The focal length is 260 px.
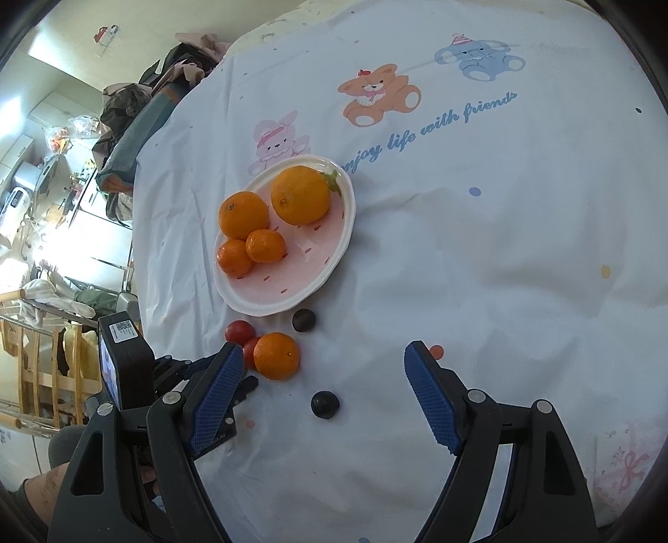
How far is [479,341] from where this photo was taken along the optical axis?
149mm

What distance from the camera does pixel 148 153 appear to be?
1.485ft

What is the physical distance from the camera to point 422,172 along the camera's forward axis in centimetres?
21.3

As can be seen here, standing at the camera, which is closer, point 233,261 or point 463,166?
point 463,166

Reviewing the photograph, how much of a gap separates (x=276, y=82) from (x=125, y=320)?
0.498m

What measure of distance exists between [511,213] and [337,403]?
0.680ft

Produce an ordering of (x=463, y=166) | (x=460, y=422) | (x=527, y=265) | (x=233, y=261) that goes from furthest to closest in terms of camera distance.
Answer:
(x=233, y=261), (x=463, y=166), (x=527, y=265), (x=460, y=422)

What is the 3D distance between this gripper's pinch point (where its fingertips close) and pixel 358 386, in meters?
0.085

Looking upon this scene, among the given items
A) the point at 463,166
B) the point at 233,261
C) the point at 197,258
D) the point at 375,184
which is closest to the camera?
the point at 463,166

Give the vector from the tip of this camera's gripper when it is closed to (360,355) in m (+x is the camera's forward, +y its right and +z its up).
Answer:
(0.071, 0.028, -0.026)

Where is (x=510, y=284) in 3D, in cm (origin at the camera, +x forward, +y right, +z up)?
(15.0, 13.4, -0.4)

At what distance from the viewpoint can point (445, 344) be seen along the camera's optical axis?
0.534 ft

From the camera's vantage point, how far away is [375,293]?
0.681ft

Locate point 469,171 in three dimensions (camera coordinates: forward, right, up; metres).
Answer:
(0.186, 0.128, 0.093)

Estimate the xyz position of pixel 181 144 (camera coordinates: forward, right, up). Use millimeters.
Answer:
(491, -343, 321)

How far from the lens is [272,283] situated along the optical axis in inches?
11.18

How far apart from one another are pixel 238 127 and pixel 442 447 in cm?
54.6

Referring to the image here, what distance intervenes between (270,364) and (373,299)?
0.106m

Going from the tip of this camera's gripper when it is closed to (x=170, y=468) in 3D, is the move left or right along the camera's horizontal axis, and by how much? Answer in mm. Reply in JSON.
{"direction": "left", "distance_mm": 40}

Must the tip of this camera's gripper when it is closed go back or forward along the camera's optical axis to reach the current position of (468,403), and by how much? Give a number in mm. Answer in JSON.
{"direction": "back", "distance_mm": 61}

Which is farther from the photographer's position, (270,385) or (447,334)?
(270,385)

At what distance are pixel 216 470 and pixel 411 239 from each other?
1.068 ft

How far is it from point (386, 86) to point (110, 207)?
967 mm

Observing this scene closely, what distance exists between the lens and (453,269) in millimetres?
178

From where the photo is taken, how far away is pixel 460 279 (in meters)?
0.173

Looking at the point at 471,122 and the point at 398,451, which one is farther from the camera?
the point at 471,122

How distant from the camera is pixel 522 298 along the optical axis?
0.142 m
